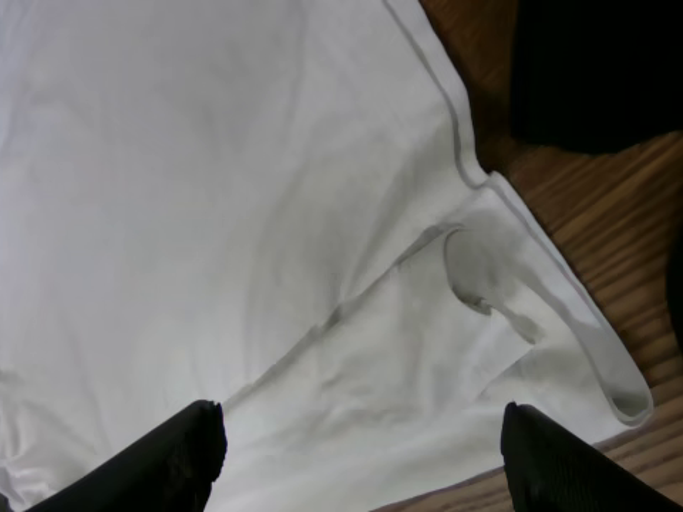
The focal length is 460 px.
Measured sideways from the fingers, the position of the white cloth at (207, 164) is 75 millimeters left.
Counting only the direction the gripper points, the white cloth at (207, 164) is ahead of the jaw tips by 146 millimeters.
The gripper's vertical error to the white cloth at (207, 164), expressed in its own frame, is 19 millimeters up.
